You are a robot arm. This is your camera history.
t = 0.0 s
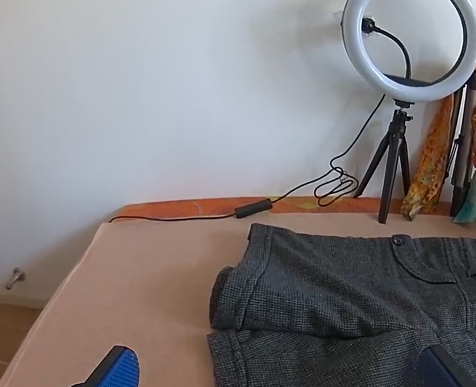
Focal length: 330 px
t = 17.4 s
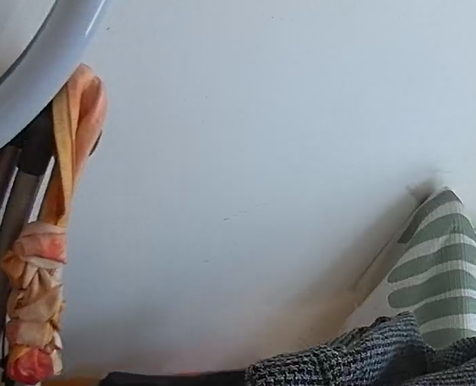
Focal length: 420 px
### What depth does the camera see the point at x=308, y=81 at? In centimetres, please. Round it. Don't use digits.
Forty centimetres.

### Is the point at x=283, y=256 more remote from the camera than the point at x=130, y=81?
Yes.

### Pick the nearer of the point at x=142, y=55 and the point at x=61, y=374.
The point at x=142, y=55.

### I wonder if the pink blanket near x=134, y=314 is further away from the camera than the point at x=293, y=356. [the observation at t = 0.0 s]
Yes.

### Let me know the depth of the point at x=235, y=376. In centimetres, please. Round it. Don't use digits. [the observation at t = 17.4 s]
Thirty-seven centimetres.

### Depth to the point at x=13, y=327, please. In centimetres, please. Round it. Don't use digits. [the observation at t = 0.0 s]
Eighty-four centimetres.

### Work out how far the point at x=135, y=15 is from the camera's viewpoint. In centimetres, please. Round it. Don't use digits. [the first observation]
Fifty-six centimetres.

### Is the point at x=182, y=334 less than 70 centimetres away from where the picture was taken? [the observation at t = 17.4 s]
Yes.

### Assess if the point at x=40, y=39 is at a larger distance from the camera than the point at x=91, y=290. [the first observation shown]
Yes.

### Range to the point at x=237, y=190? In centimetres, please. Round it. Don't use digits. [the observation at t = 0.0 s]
Sixty-nine centimetres.

